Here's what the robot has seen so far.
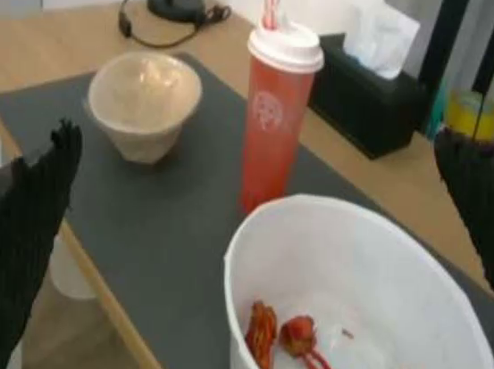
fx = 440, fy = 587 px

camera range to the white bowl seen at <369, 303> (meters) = 0.488
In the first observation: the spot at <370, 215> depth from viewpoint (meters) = 0.478
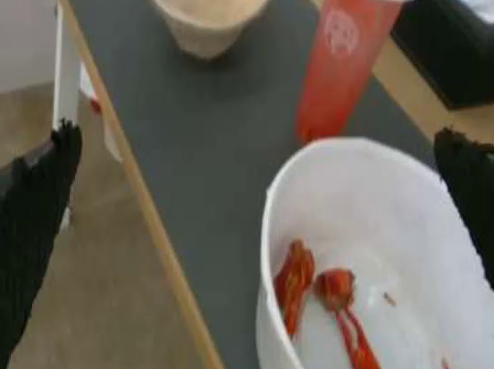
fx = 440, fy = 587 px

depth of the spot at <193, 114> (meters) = 0.505
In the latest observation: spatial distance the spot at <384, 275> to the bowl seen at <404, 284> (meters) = 0.020
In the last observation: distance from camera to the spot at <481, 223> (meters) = 0.107
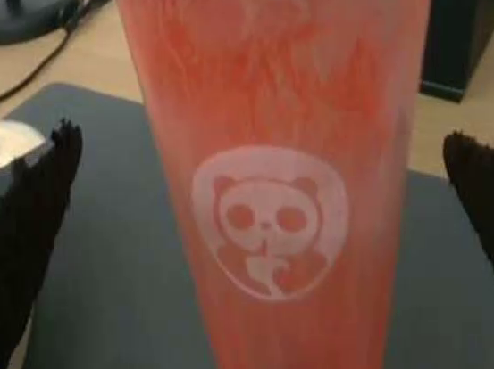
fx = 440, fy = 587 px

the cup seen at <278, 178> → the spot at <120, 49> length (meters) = 0.468
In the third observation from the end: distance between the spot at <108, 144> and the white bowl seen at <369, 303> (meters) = 0.382
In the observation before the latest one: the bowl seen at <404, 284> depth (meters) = 0.447
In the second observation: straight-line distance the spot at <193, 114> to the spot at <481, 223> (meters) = 0.421
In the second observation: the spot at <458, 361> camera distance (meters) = 0.412
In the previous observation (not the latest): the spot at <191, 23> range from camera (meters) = 0.476
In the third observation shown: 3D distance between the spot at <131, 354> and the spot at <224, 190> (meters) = 0.160
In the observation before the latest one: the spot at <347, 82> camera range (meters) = 0.465
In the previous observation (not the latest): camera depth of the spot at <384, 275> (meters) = 0.453
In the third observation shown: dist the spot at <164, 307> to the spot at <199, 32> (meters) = 0.192
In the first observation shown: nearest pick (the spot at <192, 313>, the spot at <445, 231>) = spot at <192, 313>
